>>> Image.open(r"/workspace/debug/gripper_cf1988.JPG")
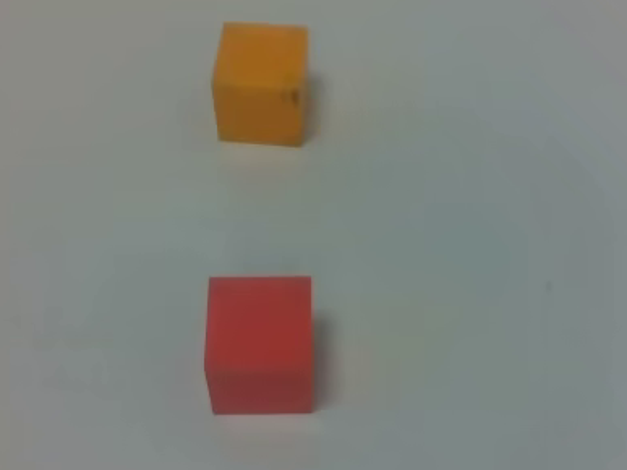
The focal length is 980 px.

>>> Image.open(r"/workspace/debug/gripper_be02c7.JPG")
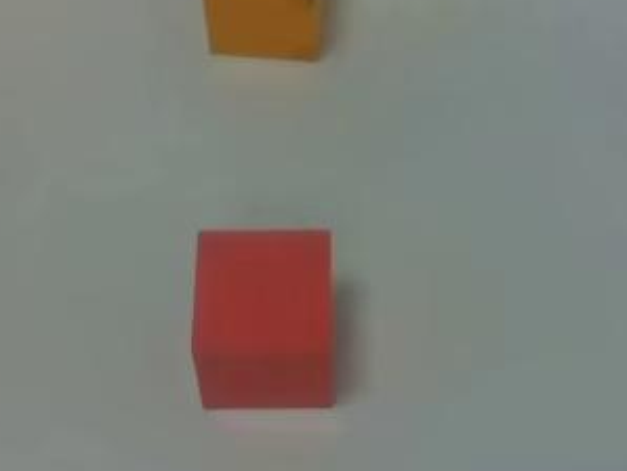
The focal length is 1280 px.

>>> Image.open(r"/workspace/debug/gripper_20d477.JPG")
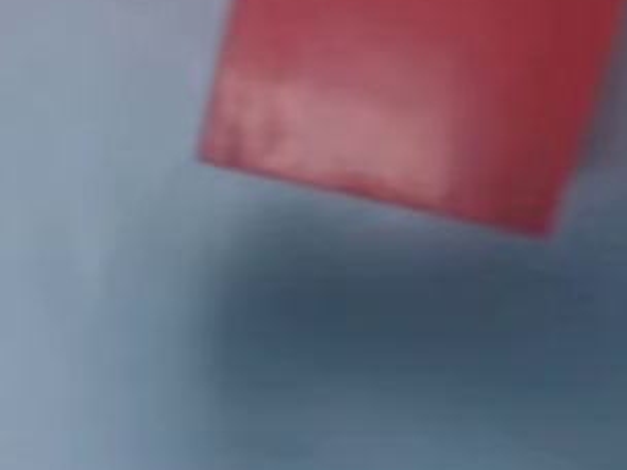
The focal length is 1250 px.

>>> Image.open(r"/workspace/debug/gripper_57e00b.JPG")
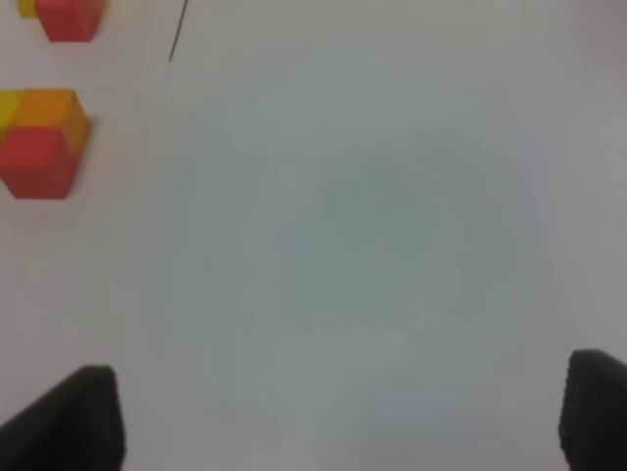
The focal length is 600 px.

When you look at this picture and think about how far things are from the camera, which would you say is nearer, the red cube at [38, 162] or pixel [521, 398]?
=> pixel [521, 398]
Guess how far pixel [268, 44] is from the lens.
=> about 0.574 meters
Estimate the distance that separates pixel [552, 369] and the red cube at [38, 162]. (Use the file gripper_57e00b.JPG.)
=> about 0.382 meters
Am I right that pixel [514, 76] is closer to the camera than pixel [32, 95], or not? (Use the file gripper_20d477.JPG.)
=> yes
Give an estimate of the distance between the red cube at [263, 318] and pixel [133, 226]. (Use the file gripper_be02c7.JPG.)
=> about 0.086 meters
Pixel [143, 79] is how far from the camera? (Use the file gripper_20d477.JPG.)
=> about 0.177 meters
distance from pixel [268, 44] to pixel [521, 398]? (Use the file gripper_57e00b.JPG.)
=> about 0.389 meters
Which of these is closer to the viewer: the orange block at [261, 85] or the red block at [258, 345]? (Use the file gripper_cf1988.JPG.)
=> the red block
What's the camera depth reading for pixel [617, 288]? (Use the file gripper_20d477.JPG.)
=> about 0.170 meters
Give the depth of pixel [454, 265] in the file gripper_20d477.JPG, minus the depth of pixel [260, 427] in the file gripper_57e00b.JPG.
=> -0.186 meters
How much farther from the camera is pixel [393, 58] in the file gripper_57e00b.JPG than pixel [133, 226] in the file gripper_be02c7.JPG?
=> 0.123 meters
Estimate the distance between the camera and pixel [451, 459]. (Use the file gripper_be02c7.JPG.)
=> about 0.383 meters
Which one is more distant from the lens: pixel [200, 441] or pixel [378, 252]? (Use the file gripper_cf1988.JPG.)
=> pixel [378, 252]
